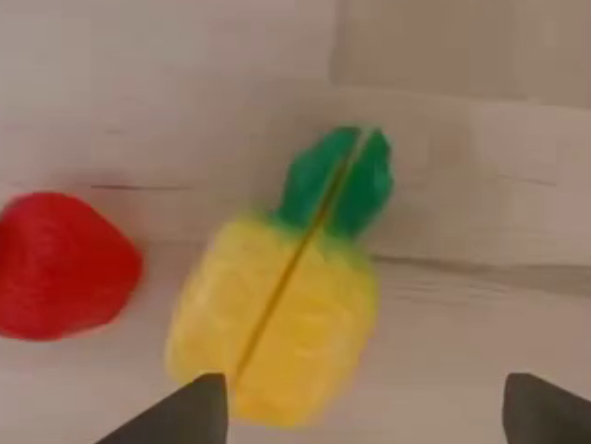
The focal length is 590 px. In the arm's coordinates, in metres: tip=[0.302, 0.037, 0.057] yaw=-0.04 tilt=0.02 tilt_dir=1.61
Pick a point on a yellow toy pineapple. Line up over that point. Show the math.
Yellow toy pineapple: at (277, 302)
Going straight down, the gripper lands at: (362, 321)
Error right in the picture: about -0.019 m
Error up in the picture: about 0.006 m
Picture right, in the arm's axes = (cos(yaw), sin(yaw)) = (cos(-0.04), sin(-0.04)) = (0.999, -0.040)
Picture up, in the arm's axes = (-sin(yaw), cos(yaw)) = (0.040, 0.999)
Move = error right * picture right + error up * picture up = -0.019 * (0.999, -0.040) + 0.006 * (0.040, 0.999) = (-0.019, 0.007) m
New position = tip + move = (0.302, 0.037) + (-0.019, 0.007) = (0.283, 0.044) m
Distance to move = sqrt((-0.019)^2 + 0.007^2) = 0.02025 m
Lined up before the move (within 0.02 m)? 0.02025 >= 0.02, so no
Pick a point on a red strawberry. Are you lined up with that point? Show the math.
Red strawberry: at (51, 259)
Going straight down, the gripper lands at: (362, 321)
Error right in the picture: about -0.075 m
Error up in the picture: about 0.013 m
Picture right, in the arm's axes = (cos(yaw), sin(yaw)) = (cos(-0.04), sin(-0.04)) = (0.999, -0.040)
Picture up, in the arm's axes = (-sin(yaw), cos(yaw)) = (0.040, 0.999)
Move = error right * picture right + error up * picture up = -0.075 * (0.999, -0.040) + 0.013 * (0.040, 0.999) = (-0.074, 0.016) m
New position = tip + move = (0.302, 0.037) + (-0.074, 0.016) = (0.228, 0.053) m
Distance to move = sqrt((-0.074)^2 + 0.016^2) = 0.076 m
Lined up (within 0.02 m)? 0.076 >= 0.02, so no
